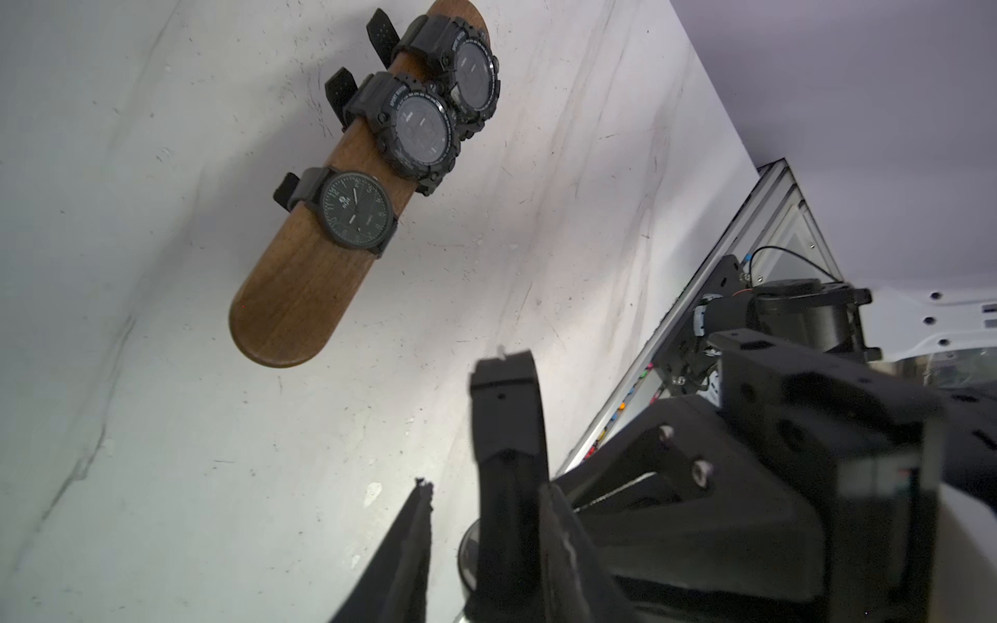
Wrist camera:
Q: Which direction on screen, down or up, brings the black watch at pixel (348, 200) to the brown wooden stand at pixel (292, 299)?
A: down
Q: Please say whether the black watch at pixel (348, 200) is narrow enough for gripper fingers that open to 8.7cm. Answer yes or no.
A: Yes.
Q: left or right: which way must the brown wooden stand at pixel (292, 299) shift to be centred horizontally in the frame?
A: right
